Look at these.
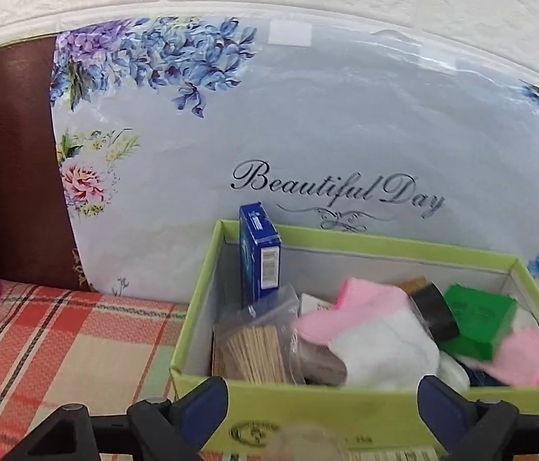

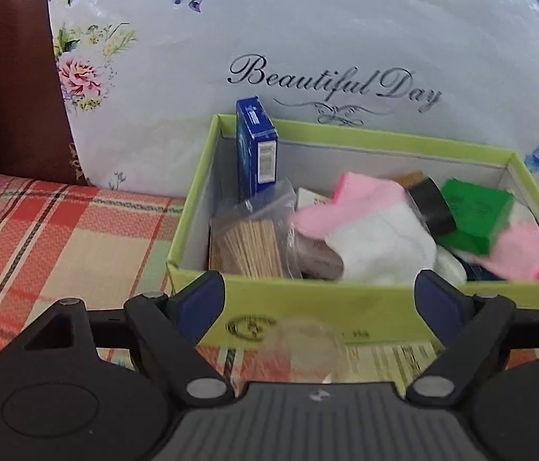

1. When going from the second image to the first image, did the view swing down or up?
up
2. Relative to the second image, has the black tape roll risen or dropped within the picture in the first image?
dropped
